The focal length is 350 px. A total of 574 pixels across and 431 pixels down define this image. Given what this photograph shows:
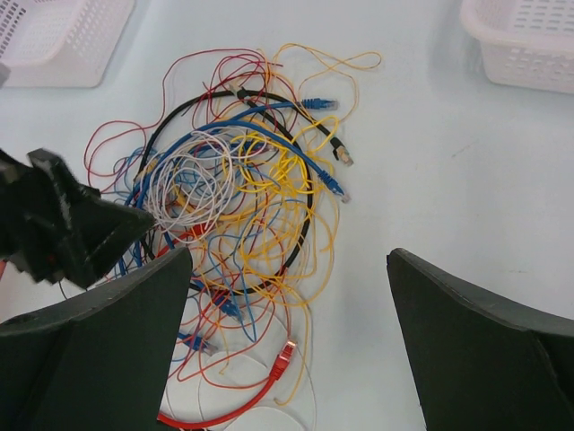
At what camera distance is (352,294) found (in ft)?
1.179

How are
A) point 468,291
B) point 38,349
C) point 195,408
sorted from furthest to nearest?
point 195,408, point 468,291, point 38,349

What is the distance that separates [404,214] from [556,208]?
13.9 centimetres

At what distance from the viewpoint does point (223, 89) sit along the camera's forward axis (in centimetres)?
50.0

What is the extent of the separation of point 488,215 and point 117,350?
35.2 centimetres

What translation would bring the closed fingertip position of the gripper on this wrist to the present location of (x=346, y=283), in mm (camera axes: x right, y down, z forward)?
(59, 51, 215)

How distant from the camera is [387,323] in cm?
34.1

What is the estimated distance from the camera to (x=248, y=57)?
19.88 inches

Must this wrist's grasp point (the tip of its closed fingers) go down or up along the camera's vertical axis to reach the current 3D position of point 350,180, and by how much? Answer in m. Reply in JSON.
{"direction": "up", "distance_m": 0.060}

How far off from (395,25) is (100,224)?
421 millimetres

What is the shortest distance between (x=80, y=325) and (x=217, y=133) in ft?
1.387

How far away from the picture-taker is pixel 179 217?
44.5 centimetres

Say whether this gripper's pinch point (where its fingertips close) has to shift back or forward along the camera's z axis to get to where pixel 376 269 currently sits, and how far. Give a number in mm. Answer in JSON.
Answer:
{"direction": "forward", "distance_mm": 210}

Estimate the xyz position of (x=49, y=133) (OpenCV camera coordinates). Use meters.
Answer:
(-0.409, -0.143, 0.588)

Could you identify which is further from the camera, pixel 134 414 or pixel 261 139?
pixel 261 139

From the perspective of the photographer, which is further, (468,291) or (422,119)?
(422,119)

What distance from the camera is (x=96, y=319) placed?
8.0 centimetres

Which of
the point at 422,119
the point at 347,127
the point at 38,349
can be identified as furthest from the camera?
the point at 347,127

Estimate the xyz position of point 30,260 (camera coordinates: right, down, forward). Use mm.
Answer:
(-174, 29, 232)

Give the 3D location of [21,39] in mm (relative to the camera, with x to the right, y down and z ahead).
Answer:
(-543, -359, 699)

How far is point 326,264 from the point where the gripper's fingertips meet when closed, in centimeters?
23.3

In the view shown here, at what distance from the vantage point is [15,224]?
0.712 feet

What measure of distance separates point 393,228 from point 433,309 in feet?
0.893

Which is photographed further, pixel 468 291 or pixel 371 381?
pixel 371 381

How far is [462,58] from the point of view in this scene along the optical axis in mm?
406

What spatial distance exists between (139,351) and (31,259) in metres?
0.184

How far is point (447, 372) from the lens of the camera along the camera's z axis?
0.312ft
